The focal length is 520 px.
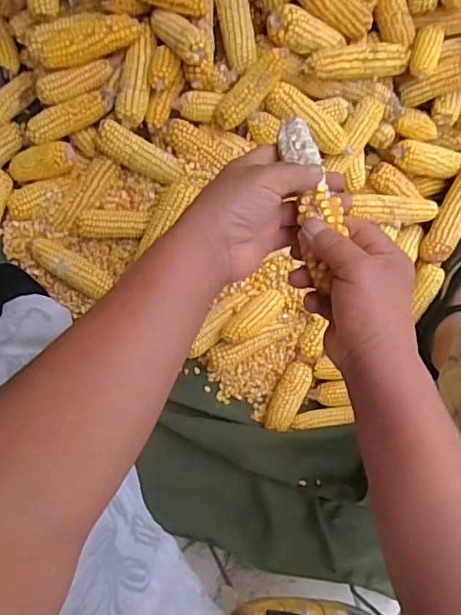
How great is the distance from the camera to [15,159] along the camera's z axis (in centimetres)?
76.2

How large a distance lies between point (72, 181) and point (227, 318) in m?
0.313

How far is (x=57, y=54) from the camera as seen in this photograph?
719 mm

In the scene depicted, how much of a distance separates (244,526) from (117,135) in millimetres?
618

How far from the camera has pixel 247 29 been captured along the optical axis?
77.5 cm

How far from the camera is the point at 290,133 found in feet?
1.417

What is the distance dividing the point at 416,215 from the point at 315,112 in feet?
0.799

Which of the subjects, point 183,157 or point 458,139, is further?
point 458,139

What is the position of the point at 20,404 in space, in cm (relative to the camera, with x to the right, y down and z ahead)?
(-11.0, 5.1, 26.0)

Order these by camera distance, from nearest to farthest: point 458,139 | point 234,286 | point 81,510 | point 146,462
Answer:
point 81,510 → point 146,462 → point 234,286 → point 458,139

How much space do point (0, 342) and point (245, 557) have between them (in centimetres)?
56.4

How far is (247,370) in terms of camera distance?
82.2cm

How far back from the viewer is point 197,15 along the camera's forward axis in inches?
28.96

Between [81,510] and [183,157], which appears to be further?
[183,157]

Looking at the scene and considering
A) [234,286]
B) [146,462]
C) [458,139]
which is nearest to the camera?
[146,462]

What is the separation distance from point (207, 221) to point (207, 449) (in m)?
0.508

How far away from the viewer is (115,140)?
0.734m

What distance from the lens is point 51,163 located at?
74.5 centimetres

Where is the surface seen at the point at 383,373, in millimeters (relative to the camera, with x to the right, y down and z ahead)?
(99, 44, 343)

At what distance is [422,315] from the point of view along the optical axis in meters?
0.857

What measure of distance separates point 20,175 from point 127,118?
0.180 metres

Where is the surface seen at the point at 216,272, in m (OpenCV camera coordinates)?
(-0.010, -0.023, 0.359)
